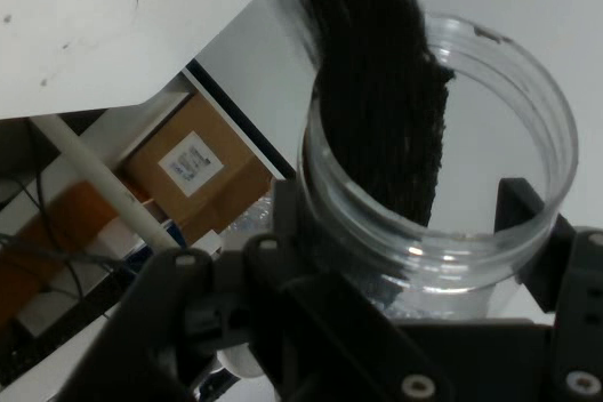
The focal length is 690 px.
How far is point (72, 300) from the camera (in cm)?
132.0
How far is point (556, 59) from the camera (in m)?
1.08
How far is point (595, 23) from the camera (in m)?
1.05
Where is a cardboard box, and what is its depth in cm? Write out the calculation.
Position in the image: (192, 158)
Edge pixels: (161, 129), (236, 216)
Apparent size = √((236 − 161)² + (216 − 129)²) = 115 px
True size ≈ 23.4 cm
Depth = focal length × true size ÷ apparent size = 690 × 23.4 ÷ 115 = 140.4 cm
